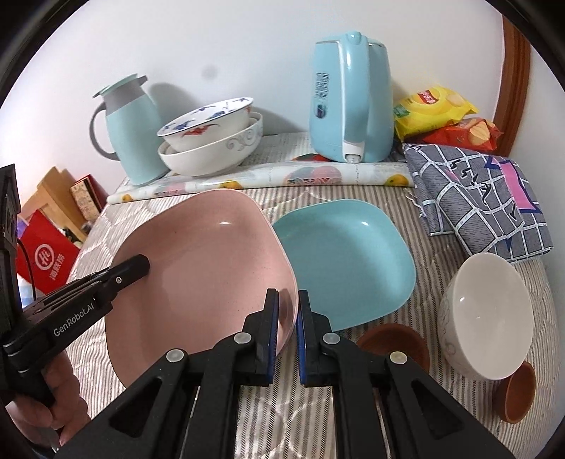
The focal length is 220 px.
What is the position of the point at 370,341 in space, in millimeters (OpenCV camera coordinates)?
(69, 83, 156)

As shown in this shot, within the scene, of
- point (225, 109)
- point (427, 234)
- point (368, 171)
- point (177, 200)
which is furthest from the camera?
point (225, 109)

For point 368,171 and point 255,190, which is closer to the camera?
point 368,171

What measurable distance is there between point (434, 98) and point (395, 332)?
396 mm

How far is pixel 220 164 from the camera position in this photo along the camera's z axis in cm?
30.6

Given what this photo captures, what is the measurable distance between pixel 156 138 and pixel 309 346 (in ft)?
1.508

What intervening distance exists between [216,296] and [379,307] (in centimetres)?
14.1

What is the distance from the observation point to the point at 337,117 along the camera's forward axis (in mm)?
262

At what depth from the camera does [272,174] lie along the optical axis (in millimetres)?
300

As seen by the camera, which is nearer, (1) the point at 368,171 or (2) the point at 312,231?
(2) the point at 312,231

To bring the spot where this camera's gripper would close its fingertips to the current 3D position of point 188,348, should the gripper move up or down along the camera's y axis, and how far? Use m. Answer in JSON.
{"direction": "down", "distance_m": 0.044}

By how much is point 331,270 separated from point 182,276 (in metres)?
0.144

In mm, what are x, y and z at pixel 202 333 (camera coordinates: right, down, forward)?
(-62, 68, 142)

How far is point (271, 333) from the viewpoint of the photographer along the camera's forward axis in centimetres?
8.6

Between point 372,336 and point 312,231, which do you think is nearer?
point 372,336

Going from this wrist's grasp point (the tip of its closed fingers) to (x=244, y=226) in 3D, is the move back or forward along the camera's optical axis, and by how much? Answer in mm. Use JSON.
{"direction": "forward", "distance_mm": 37}

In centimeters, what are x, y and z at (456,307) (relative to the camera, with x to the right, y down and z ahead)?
(13.2, 5.1, 12.6)

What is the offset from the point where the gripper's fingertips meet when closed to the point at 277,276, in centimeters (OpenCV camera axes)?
(-0.7, -1.4, 0.8)

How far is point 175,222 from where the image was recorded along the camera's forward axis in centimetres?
17.4

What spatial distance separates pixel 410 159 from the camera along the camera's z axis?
24.7cm

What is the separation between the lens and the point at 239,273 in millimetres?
158

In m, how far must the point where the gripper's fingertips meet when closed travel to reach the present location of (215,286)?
0.062

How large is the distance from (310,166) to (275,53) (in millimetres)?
256

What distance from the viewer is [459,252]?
0.212 metres

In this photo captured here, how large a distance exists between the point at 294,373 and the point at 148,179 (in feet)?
1.454

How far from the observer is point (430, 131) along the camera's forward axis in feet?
0.954

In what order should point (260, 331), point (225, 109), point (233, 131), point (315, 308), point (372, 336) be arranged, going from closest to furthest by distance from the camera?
point (260, 331) < point (372, 336) < point (315, 308) < point (233, 131) < point (225, 109)
